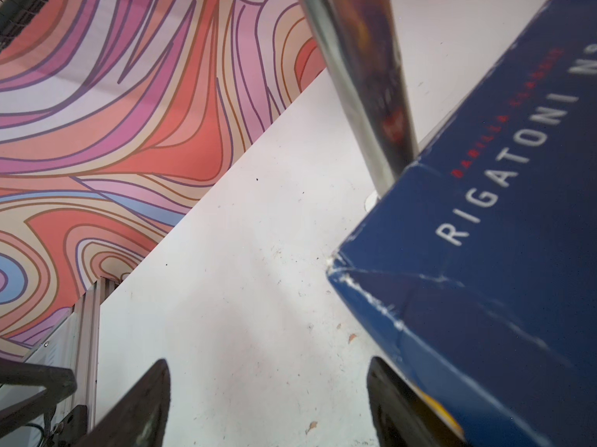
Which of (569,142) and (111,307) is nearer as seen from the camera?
(569,142)

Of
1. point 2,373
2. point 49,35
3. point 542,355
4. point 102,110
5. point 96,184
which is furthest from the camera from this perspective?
point 96,184

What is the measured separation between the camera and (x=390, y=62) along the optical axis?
100 mm

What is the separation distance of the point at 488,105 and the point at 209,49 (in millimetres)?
402

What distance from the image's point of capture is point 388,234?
0.263ft

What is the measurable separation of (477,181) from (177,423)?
0.289 meters

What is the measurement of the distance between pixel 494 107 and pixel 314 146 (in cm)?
25.9

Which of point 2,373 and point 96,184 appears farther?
point 96,184

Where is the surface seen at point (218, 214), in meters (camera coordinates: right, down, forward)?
(-0.118, -0.013, 0.364)

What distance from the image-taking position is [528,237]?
68mm

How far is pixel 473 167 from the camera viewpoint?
0.269ft

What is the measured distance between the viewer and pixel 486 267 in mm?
68

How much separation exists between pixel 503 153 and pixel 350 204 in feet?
0.608

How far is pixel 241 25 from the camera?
38.2 centimetres

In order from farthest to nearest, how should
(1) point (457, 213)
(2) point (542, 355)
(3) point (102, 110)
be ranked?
(3) point (102, 110)
(1) point (457, 213)
(2) point (542, 355)

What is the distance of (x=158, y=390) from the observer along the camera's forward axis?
0.253 feet

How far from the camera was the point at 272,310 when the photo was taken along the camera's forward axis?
0.804 feet

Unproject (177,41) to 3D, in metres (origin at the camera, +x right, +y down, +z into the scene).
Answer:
(-0.171, -0.242, 0.349)

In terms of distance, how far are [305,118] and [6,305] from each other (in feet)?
1.862

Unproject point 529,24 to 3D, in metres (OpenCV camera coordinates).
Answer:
(0.076, -0.062, 0.098)

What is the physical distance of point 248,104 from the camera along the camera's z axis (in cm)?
44.4

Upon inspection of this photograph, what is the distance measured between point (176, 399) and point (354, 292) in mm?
260
